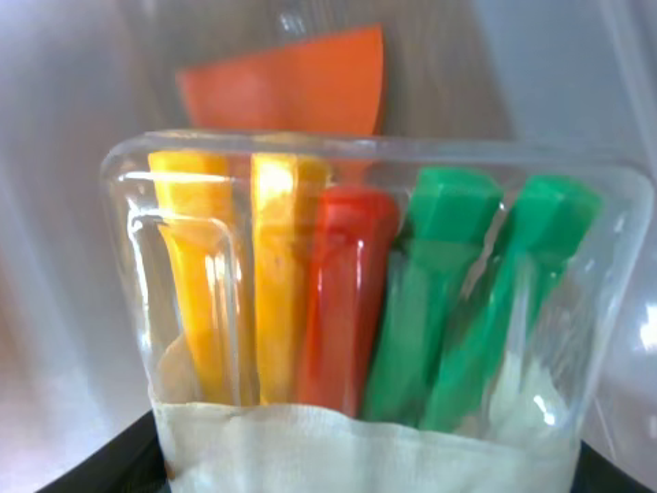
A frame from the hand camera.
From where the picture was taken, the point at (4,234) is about 23 cm away.
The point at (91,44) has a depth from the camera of 22 cm.
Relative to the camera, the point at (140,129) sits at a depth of 22 cm.
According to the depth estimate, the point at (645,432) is 21 cm from the camera.
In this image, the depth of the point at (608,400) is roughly 21 cm.
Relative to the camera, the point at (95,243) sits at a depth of 22 cm.
